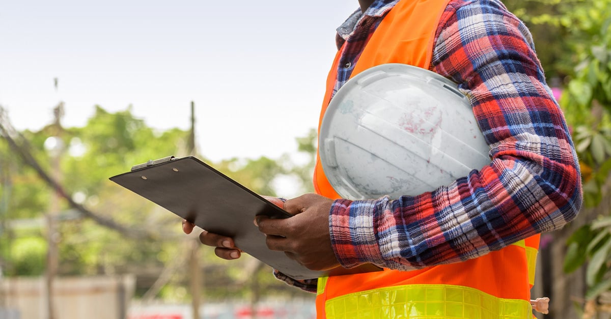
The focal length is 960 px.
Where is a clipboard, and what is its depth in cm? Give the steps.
Position in the image: (218, 207)
Edge pixels: (135, 166), (379, 270)
Size in the image = sqrt((379 - 135)**2 + (270 - 166)**2) = 265 px
Real size ~ 31.3 cm
Distance from the camera = focal length * real size / size in the image = 960 * 31.3 / 265 = 113.4 cm
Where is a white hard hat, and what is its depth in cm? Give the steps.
Position in the image: (399, 134)
Edge pixels: (318, 142), (478, 127)
Size in the image = sqrt((478 - 318)**2 + (142 - 127)**2) = 161 px
Real size ~ 19.2 cm
Distance from the camera = focal length * real size / size in the image = 960 * 19.2 / 161 = 114.5 cm
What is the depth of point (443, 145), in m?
1.120
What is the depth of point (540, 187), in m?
1.035
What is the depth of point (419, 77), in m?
1.161
